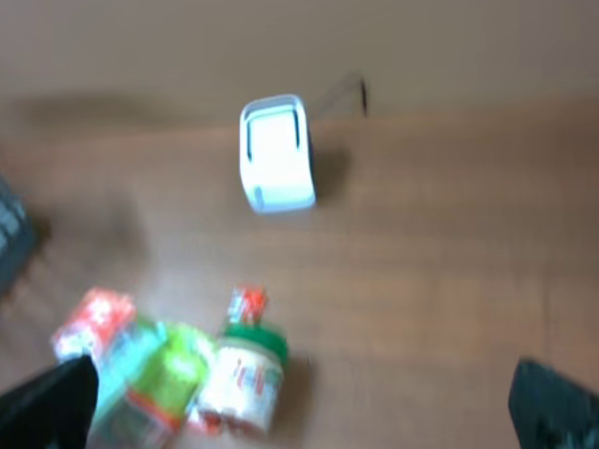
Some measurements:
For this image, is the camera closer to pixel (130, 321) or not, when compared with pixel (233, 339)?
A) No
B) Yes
A
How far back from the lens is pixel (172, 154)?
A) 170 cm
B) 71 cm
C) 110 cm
B
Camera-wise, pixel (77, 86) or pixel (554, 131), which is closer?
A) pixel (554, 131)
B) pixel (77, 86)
A
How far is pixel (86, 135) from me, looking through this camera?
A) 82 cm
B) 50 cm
A
